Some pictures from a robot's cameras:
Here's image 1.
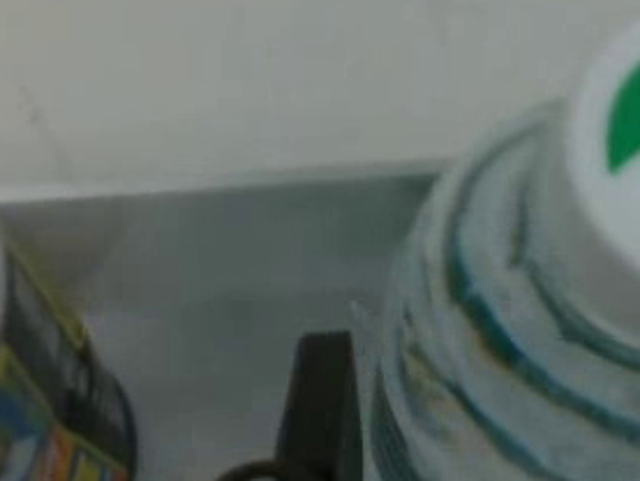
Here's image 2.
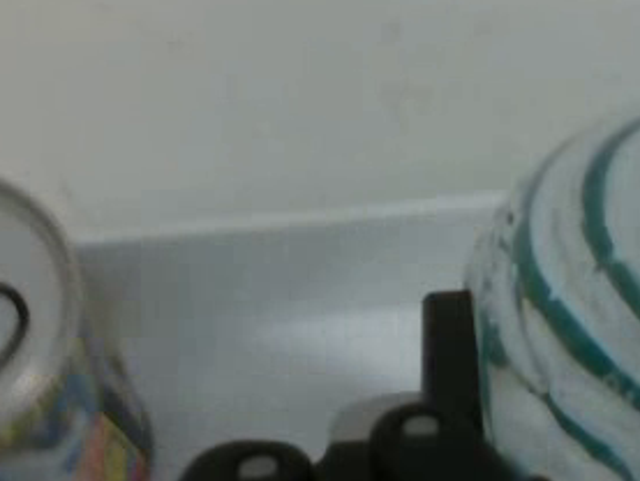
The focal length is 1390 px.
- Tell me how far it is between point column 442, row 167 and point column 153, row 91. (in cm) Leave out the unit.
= 8.4
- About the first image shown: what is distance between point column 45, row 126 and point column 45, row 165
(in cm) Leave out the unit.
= 0.9
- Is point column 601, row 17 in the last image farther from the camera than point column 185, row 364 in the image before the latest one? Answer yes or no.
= Yes.
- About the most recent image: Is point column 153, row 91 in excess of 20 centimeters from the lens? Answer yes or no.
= Yes.
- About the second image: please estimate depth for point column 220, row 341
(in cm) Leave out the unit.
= 36.4
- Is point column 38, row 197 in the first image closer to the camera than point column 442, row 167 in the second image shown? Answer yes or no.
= Yes.
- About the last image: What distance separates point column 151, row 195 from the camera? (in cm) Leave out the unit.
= 38.9
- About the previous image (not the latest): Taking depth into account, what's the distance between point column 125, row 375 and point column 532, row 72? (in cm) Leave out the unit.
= 11.2
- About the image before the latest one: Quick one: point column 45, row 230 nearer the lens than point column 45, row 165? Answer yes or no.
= Yes.
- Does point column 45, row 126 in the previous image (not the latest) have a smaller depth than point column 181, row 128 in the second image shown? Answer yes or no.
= Yes.
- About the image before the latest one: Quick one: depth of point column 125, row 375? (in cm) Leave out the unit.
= 29.0
